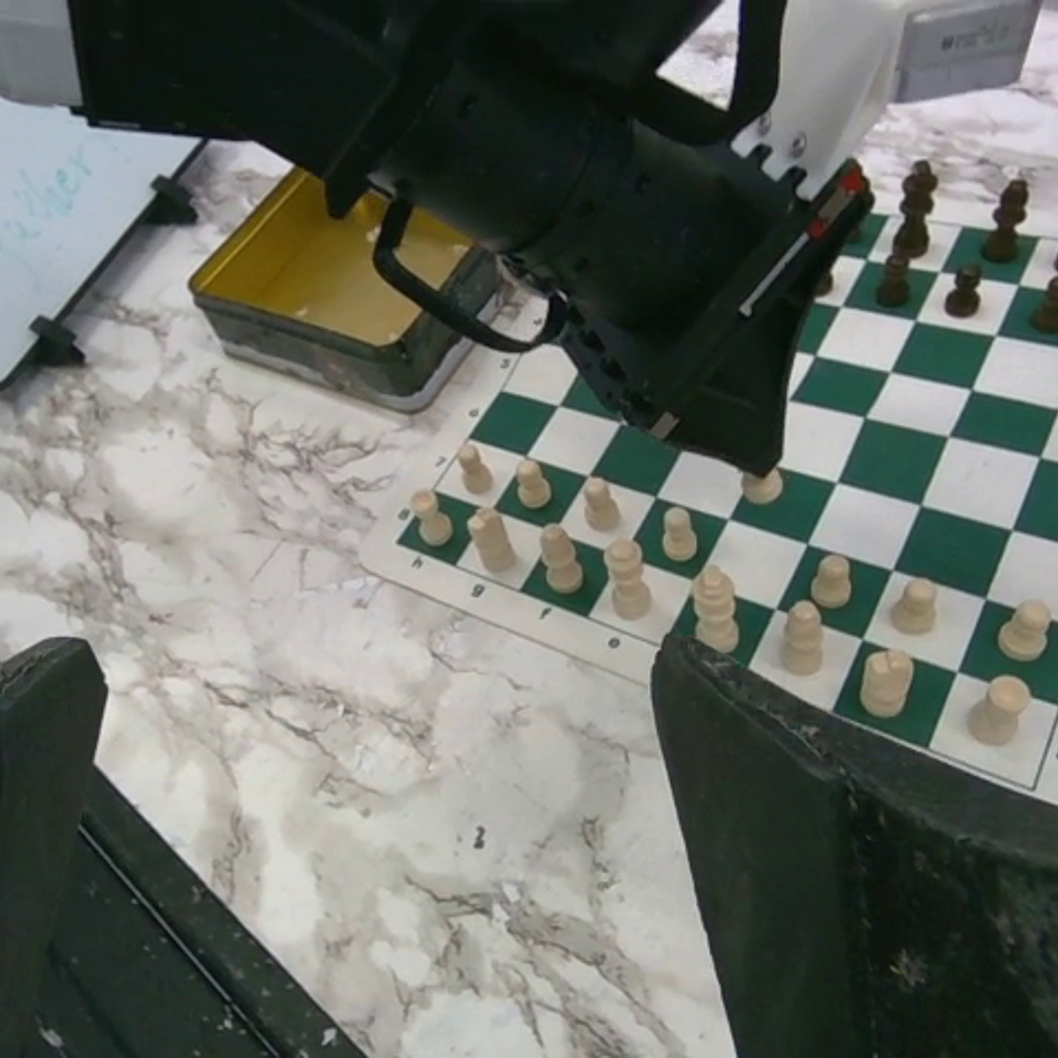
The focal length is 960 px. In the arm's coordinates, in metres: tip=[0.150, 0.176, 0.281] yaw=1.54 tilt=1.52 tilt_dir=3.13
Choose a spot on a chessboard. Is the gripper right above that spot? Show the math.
Chessboard: pixel (995, 439)
Going straight down, the gripper lands at: (597, 1002)
Gap right in the image ~ 0.209 m
Gap up in the image ~ 0.223 m
Image right, in the arm's axes = (cos(yaw), sin(yaw)) = (cos(1.54), sin(1.54)) = (0.031, 1.000)
Image up, in the arm's axes = (-sin(yaw), cos(yaw)) = (-1.000, 0.031)
Move = gap right * image right + gap up * image up = 0.209 * (0.031, 1.000) + 0.223 * (-1.000, 0.031) = (-0.217, 0.216) m
New position = tip + move = (0.150, 0.176) + (-0.217, 0.216) = (-0.067, 0.392) m
Length of the move = sqrt((-0.217)**2 + 0.216**2) = 0.306 m
Lined up (within 0.02 m)? 0.306 >= 0.02, so no
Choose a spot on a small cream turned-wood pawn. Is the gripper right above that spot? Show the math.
Small cream turned-wood pawn: pixel (995, 715)
Going straight down, the gripper lands at: (597, 1002)
Gap right in the image ~ 0.159 m
Gap up in the image ~ 0.082 m
Image right, in the arm's axes = (cos(yaw), sin(yaw)) = (cos(1.54), sin(1.54)) = (0.031, 1.000)
Image up, in the arm's axes = (-sin(yaw), cos(yaw)) = (-1.000, 0.031)
Move = gap right * image right + gap up * image up = 0.159 * (0.031, 1.000) + 0.082 * (-1.000, 0.031) = (-0.077, 0.162) m
New position = tip + move = (0.150, 0.176) + (-0.077, 0.162) = (0.073, 0.338) m
Length of the move = sqrt((-0.077)**2 + 0.162**2) = 0.179 m
Lined up (within 0.02 m)? 0.179 >= 0.02, so no
